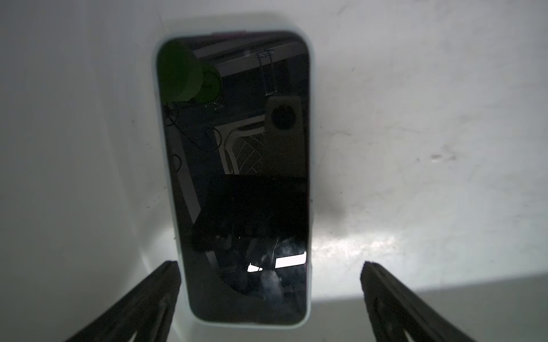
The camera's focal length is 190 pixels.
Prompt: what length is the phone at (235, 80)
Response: about 6.2 inches

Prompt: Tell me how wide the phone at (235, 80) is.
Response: about 3.0 inches

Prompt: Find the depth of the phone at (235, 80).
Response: about 3.7 inches

